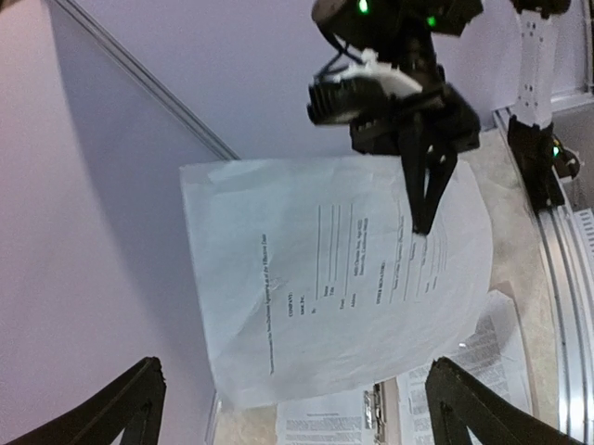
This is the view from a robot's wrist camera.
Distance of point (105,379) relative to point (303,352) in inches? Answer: 21.3 in
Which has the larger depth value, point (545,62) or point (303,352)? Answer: Point (545,62)
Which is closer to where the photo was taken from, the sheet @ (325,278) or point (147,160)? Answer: The sheet @ (325,278)
